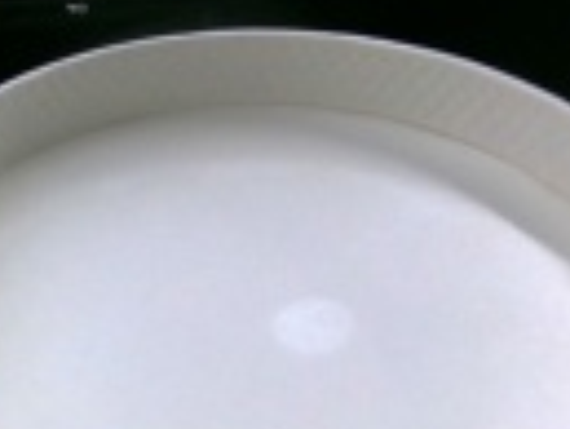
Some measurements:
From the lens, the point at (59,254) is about 84 mm away.
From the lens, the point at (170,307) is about 82 mm away.
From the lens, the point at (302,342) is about 81 mm away.
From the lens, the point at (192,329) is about 80 mm away.
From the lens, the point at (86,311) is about 80 mm away.
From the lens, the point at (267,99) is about 108 mm away.
